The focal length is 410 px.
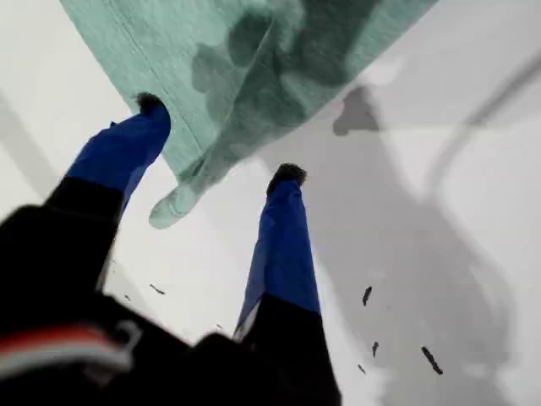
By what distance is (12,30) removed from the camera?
210 mm

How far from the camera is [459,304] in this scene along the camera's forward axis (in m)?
0.17

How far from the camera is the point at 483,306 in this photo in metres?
0.17

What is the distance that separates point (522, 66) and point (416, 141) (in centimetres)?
3.7

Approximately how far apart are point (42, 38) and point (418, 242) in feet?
0.64

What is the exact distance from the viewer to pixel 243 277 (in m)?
0.22

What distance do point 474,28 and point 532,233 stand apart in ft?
0.24

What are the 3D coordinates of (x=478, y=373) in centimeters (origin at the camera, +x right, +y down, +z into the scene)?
(9.3, 7.5, 18.5)

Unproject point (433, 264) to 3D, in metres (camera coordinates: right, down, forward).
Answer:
(0.066, 0.024, 0.165)

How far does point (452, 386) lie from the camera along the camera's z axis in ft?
0.64

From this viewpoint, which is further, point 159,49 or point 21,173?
point 21,173

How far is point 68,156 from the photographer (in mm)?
239

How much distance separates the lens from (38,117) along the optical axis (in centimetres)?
23.6

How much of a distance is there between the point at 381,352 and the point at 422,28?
14.8cm

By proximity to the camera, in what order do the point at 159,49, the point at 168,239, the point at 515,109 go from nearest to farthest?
the point at 515,109
the point at 159,49
the point at 168,239

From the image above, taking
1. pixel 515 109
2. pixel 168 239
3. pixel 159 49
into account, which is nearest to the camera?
pixel 515 109

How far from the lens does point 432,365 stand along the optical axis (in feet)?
0.64

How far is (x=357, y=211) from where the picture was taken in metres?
0.17

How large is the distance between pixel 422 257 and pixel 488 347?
1.97 inches

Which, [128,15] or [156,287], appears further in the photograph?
[156,287]

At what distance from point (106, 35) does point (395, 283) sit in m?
0.16

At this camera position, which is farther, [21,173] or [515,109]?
[21,173]

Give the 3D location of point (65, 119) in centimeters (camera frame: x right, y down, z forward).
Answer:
(-10.8, -4.5, 22.4)
